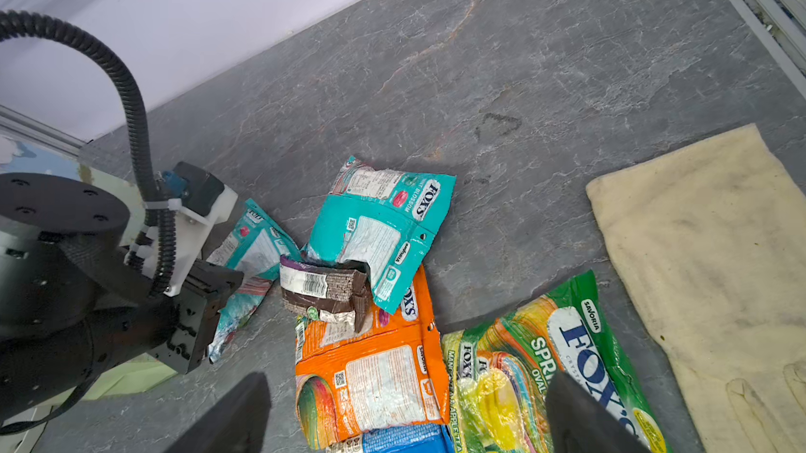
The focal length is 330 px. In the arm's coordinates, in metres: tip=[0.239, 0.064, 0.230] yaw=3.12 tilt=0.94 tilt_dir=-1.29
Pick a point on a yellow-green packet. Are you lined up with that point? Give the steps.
Yellow-green packet: at (535, 403)
Going straight down, the gripper lands at: (495, 368)
Gap right in the picture ≈ 0.025 m
Gap up in the picture ≈ -0.021 m
Picture right, in the arm's axes = (cos(yaw), sin(yaw)) = (cos(3.12), sin(3.12)) = (-1.000, 0.022)
Picture up, in the arm's axes = (-sin(yaw), cos(yaw)) = (-0.022, -1.000)
Move = gap right * picture right + gap up * picture up = 0.025 * (-1.000, 0.022) + (-0.021) * (-0.022, -1.000) = (-0.025, 0.022) m
Target = tip + move = (0.239, 0.064) + (-0.025, 0.022) = (0.214, 0.086) m
Distance to move = sqrt((-0.025)^2 + 0.022^2) = 0.033 m
Lined up (within 0.02 m)? 0.033 >= 0.02, so no
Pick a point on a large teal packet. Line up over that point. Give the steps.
Large teal packet: at (378, 222)
Going straight down, the gripper lands at: (495, 368)
Gap right in the picture ≈ -0.091 m
Gap up in the picture ≈ 0.117 m
Picture right, in the arm's axes = (cos(yaw), sin(yaw)) = (cos(3.12), sin(3.12)) = (-1.000, 0.022)
Picture up, in the arm's axes = (-sin(yaw), cos(yaw)) = (-0.022, -1.000)
Move = gap right * picture right + gap up * picture up = -0.091 * (-1.000, 0.022) + 0.117 * (-0.022, -1.000) = (0.088, -0.119) m
Target = tip + move = (0.239, 0.064) + (0.088, -0.119) = (0.327, -0.055) m
Distance to move = sqrt(0.088^2 + (-0.119)^2) = 0.148 m
Lined up already (within 0.02 m)? 0.148 >= 0.02, so no
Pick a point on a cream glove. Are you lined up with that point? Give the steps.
Cream glove: at (742, 287)
Going straight down, the gripper lands at: (495, 368)
Gap right in the picture ≈ 0.174 m
Gap up in the picture ≈ 0.048 m
Picture right, in the arm's axes = (cos(yaw), sin(yaw)) = (cos(3.12), sin(3.12)) = (-1.000, 0.022)
Picture up, in the arm's axes = (-sin(yaw), cos(yaw)) = (-0.022, -1.000)
Move = gap right * picture right + gap up * picture up = 0.174 * (-1.000, 0.022) + 0.048 * (-0.022, -1.000) = (-0.175, -0.044) m
Target = tip + move = (0.239, 0.064) + (-0.175, -0.044) = (0.064, 0.020) m
Distance to move = sqrt((-0.175)^2 + (-0.044)^2) = 0.180 m
Lined up (within 0.02 m)? 0.180 >= 0.02, so no
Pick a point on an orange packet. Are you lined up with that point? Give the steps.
Orange packet: at (378, 378)
Going straight down, the gripper lands at: (495, 368)
Gap right in the picture ≈ -0.098 m
Gap up in the picture ≈ -0.008 m
Picture right, in the arm's axes = (cos(yaw), sin(yaw)) = (cos(3.12), sin(3.12)) = (-1.000, 0.022)
Picture up, in the arm's axes = (-sin(yaw), cos(yaw)) = (-0.022, -1.000)
Move = gap right * picture right + gap up * picture up = -0.098 * (-1.000, 0.022) + (-0.008) * (-0.022, -1.000) = (0.098, 0.006) m
Target = tip + move = (0.239, 0.064) + (0.098, 0.006) = (0.337, 0.070) m
Distance to move = sqrt(0.098^2 + 0.006^2) = 0.098 m
Lined up (within 0.02 m)? 0.098 >= 0.02, so no
